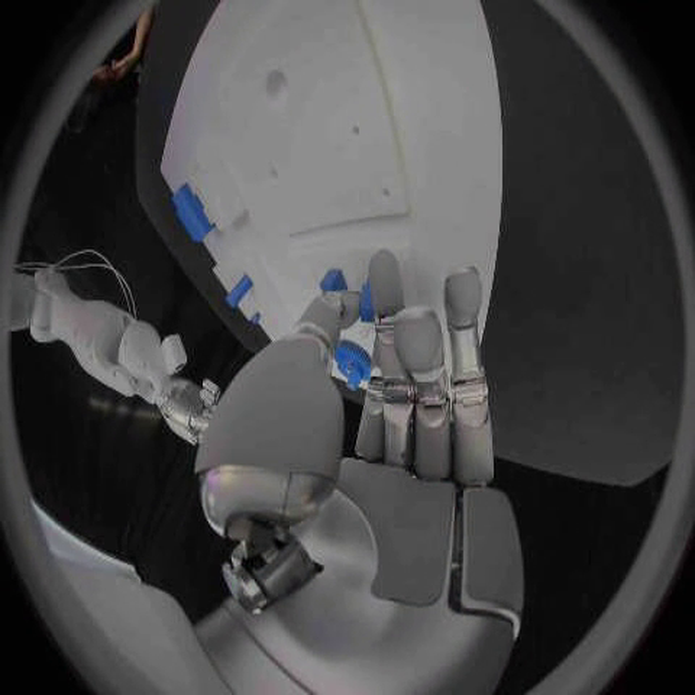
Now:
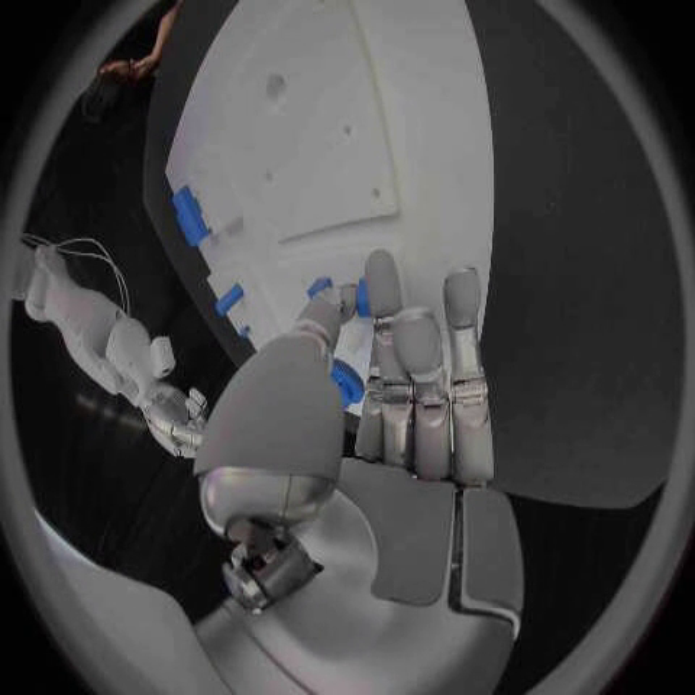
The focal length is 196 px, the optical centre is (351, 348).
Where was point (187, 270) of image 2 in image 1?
[192, 261]
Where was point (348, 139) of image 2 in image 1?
[356, 138]
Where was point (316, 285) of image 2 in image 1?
[327, 278]
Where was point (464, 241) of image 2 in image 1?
[472, 238]
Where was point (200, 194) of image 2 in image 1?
[201, 191]
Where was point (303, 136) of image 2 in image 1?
[309, 135]
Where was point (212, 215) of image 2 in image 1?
[215, 210]
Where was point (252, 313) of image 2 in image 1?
[263, 301]
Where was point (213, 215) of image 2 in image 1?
[217, 210]
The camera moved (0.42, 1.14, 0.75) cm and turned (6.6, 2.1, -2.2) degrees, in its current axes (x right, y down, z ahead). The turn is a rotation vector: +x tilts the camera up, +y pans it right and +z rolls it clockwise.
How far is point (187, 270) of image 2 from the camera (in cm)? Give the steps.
Match in image 1: (192, 261)
Lens distortion: too large to triangulate
Depth ~ 38.7 cm
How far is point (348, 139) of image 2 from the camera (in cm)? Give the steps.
Match in image 1: (356, 138)
Lens distortion: small
With the camera's turn undone = (356, 138) rotated by (-6.6, -2.1, 2.2) degrees = (355, 182)
Disparity in y = 182 - 139 = 43 px
Pixels from centre = 182 - 348 = -166 px
Depth = (focal length * move down - pixels from centre * move ahead) / disparity = (196 * 1.14 - (-166) * 0.75) / 43 = (223.44 - (-124.5)) / 43 = 347.94 / 43 = 8.1 cm
